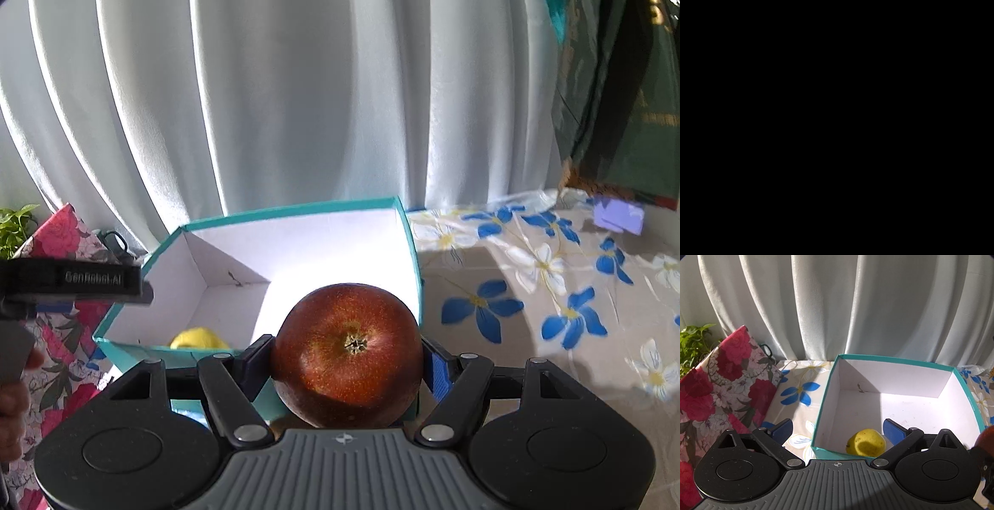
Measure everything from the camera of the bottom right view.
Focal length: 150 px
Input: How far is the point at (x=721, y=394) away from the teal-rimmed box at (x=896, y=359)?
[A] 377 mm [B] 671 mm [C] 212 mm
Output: A
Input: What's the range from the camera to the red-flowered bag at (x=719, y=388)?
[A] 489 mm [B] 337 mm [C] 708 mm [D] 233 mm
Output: D
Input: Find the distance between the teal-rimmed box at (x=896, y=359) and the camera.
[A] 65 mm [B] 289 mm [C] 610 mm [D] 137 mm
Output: B
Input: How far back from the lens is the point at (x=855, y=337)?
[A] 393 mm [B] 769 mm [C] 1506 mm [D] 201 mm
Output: A
